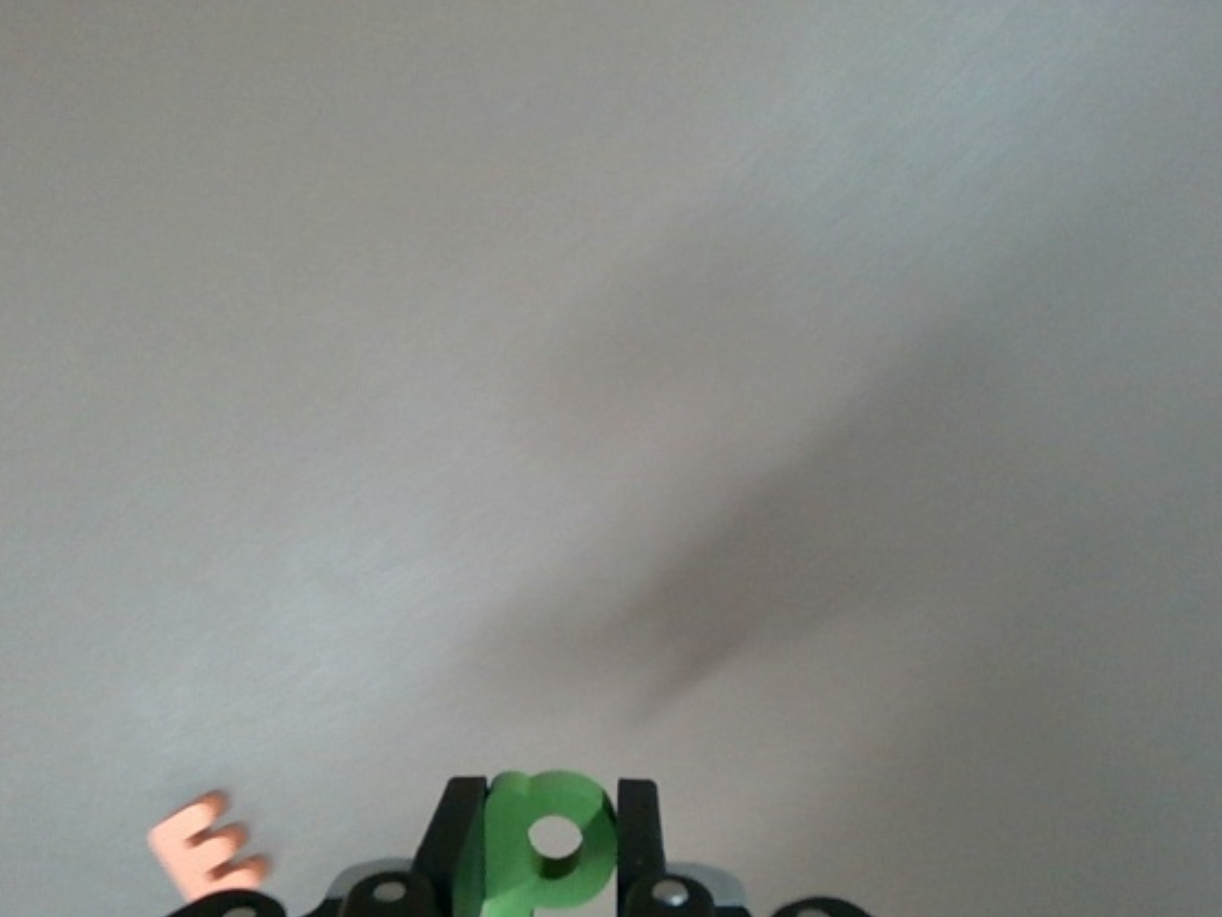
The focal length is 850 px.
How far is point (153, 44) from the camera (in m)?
0.23
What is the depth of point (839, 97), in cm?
23.2
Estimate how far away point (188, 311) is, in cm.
23.7
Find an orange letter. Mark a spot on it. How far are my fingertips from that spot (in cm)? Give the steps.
Where the fingertips would meet: at (549, 853), depth ~ 16.4 cm
Orange letter: at (204, 850), depth ~ 24.1 cm
Forward = object depth - fingertip depth = 24.1 - 16.4 = 7.7 cm
Right of the fingertips ~ -10.4 cm
Down from the fingertips ~ 2.9 cm
Straight-line distance = sqrt(forward**2 + right**2 + down**2) = sqrt(7.7**2 + (-10.4)**2 + 2.9**2) = 13.3 cm
